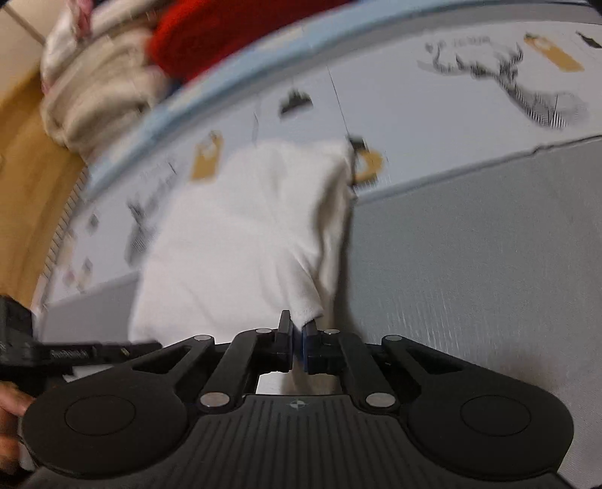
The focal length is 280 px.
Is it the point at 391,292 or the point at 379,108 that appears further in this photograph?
the point at 379,108

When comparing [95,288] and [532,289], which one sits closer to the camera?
[532,289]

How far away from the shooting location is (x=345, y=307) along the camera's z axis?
0.750 feet

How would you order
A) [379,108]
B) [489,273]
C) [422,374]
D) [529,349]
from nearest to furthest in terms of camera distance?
[422,374] → [529,349] → [489,273] → [379,108]

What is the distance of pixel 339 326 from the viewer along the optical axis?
0.224 meters

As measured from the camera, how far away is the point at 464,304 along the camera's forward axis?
0.184 meters

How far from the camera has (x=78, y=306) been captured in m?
0.487

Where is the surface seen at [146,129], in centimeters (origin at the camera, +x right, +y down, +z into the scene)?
(-43.5, -35.2, 66.8)

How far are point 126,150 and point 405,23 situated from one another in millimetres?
805

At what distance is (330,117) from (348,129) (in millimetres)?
42

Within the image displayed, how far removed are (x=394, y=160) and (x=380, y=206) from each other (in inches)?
2.34

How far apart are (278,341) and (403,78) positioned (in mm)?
382

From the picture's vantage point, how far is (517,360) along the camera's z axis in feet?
0.477

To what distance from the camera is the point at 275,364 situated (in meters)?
0.094

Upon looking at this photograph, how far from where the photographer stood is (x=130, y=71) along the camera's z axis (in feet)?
2.085

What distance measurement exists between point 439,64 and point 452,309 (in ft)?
1.120

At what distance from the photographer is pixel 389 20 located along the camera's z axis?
0.408 m

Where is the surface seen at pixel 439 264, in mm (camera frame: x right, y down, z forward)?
(113, 10, 207)

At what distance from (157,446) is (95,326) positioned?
52.7 centimetres

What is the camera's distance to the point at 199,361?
3.03 inches

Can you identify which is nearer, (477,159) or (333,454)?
(333,454)

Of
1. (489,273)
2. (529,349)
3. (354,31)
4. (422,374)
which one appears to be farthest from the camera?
(354,31)

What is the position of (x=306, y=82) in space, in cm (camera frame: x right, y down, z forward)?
(1.3, -28.8, 41.9)
